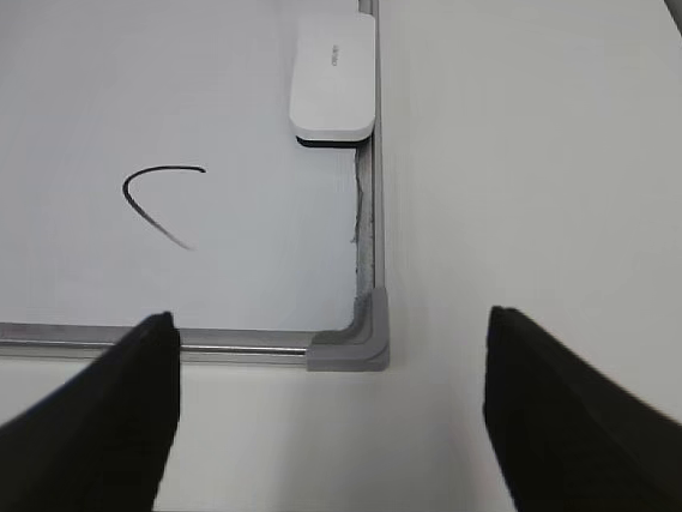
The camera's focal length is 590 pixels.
> Depth check: is the spot at x=210, y=71 in front of the spot at x=477, y=301 from the camera's point of view? True or false?
False
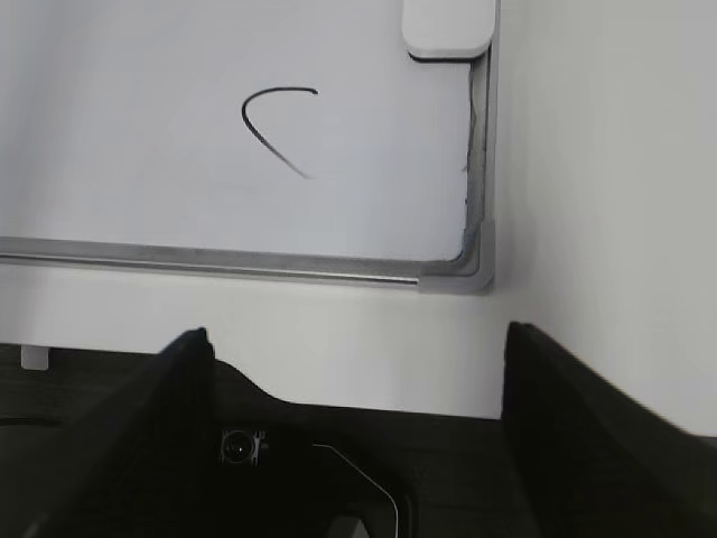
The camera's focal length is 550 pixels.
> Depth check: is the spot at x=606, y=296 in front of the spot at x=78, y=518 from the camera's point of view? True or false?
False
